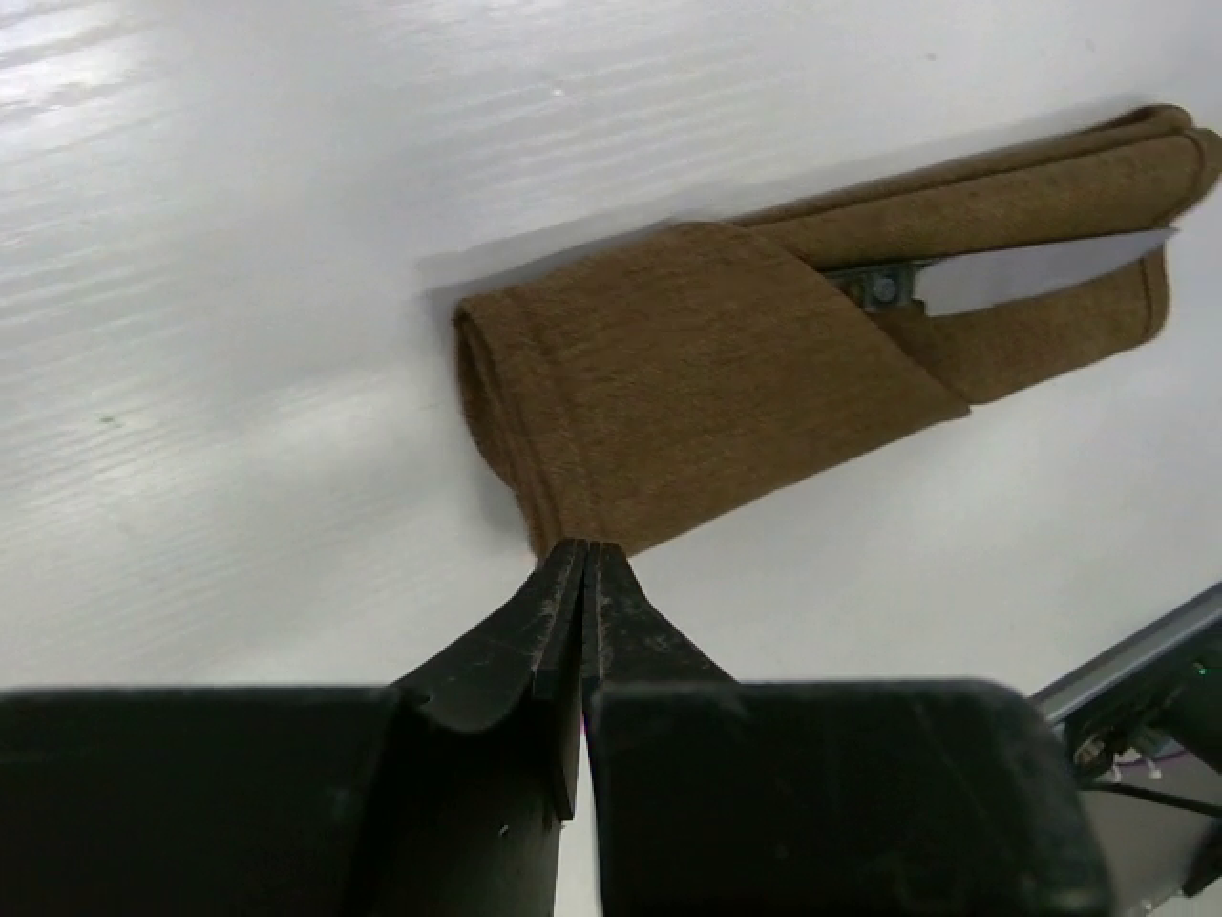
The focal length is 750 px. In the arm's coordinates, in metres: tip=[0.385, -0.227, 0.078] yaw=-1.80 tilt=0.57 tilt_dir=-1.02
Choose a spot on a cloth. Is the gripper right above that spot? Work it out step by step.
Cloth: pixel (680, 373)
Spot straight below the gripper: (529, 472)
Gap right in the image ≈ 0.041 m
Gap up in the image ≈ 0.018 m
Image right, in the arm's axes = (cos(yaw), sin(yaw)) = (cos(-1.80), sin(-1.80)) = (-0.227, -0.974)
Image up, in the arm's axes = (-sin(yaw), cos(yaw)) = (0.974, -0.227)
Move = gap right × image right + gap up × image up = 0.041 × (-0.227, -0.974) + 0.018 × (0.974, -0.227) = (0.008, -0.044) m
New position = tip + move = (0.385, -0.227) + (0.008, -0.044) = (0.393, -0.271) m
Distance to move = √(0.008² + (-0.044)²) = 0.045 m
Lined up (within 0.02 m)? 0.045 ≥ 0.02, so no
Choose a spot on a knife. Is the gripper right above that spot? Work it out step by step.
Knife: pixel (974, 281)
Spot straight below the gripper: (529, 472)
Gap right in the image ≈ 0.144 m
Gap up in the image ≈ 0.027 m
Image right, in the arm's axes = (cos(yaw), sin(yaw)) = (cos(-1.80), sin(-1.80)) = (-0.227, -0.974)
Image up, in the arm's axes = (-sin(yaw), cos(yaw)) = (0.974, -0.227)
Move = gap right × image right + gap up × image up = 0.144 × (-0.227, -0.974) + 0.027 × (0.974, -0.227) = (-0.006, -0.146) m
New position = tip + move = (0.385, -0.227) + (-0.006, -0.146) = (0.379, -0.373) m
Distance to move = √((-0.006)² + (-0.146)²) = 0.146 m
Lined up (within 0.02 m)? 0.146 ≥ 0.02, so no
